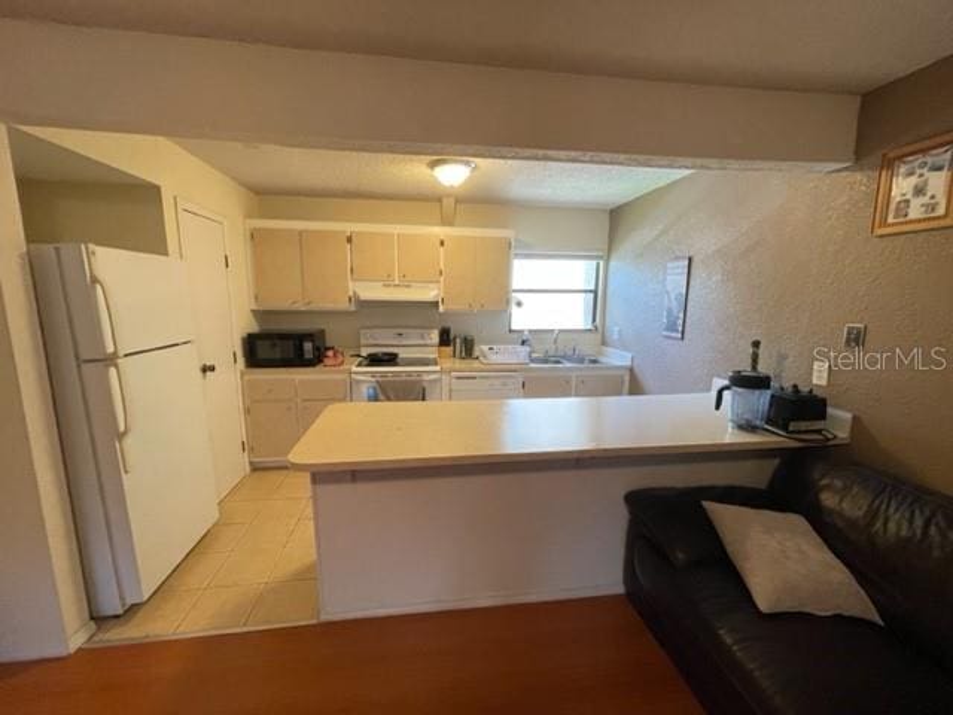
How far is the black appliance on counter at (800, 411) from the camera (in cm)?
195.3
